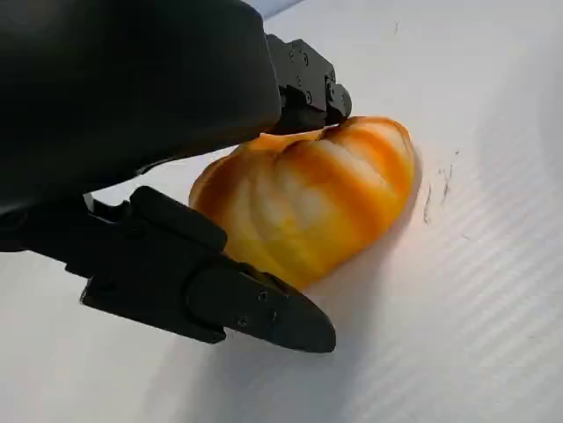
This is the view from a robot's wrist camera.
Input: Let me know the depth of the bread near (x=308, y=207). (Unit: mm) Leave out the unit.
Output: 125
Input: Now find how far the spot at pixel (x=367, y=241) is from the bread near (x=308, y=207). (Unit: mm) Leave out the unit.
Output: 28
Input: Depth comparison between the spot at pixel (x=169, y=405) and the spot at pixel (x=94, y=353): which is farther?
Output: spot at pixel (x=94, y=353)
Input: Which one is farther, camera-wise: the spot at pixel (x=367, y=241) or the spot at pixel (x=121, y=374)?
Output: spot at pixel (x=121, y=374)
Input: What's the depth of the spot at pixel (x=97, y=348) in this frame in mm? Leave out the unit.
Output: 196
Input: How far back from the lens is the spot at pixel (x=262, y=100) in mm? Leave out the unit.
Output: 78
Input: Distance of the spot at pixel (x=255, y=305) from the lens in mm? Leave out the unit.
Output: 96
